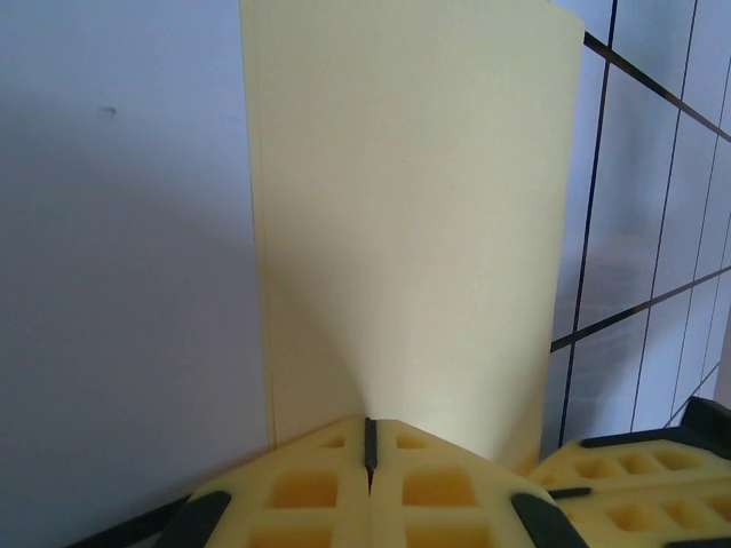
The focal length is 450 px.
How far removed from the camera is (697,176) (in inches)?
9.90

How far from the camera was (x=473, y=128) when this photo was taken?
0.328 ft

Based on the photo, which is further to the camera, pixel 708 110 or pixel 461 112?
pixel 708 110

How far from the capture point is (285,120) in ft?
0.222

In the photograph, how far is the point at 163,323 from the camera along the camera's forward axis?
0.197 ft

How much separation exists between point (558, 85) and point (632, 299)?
0.405ft

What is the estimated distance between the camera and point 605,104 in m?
0.147

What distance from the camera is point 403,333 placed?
0.095m

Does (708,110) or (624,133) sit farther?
(708,110)

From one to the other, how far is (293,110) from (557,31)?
8.8cm

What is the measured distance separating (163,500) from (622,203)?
0.590 feet

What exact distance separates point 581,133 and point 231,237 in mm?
119

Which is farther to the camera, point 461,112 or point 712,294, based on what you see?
point 712,294

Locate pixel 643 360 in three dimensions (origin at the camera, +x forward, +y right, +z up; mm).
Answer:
(237, 146, -46)

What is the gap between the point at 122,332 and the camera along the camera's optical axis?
0.057m

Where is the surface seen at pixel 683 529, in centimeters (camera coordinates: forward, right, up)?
(10.6, 7.5, -6.0)

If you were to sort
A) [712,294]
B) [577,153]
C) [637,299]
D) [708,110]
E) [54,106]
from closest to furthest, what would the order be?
[54,106] < [577,153] < [637,299] < [708,110] < [712,294]

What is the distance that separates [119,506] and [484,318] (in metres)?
0.088

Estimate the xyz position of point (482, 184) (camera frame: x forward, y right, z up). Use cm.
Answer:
(10.6, 2.7, 2.1)

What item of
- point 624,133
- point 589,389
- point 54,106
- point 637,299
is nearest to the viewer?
point 54,106

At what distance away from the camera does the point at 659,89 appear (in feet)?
0.597

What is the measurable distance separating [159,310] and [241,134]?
0.087 ft

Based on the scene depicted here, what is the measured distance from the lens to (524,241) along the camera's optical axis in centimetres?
12.5
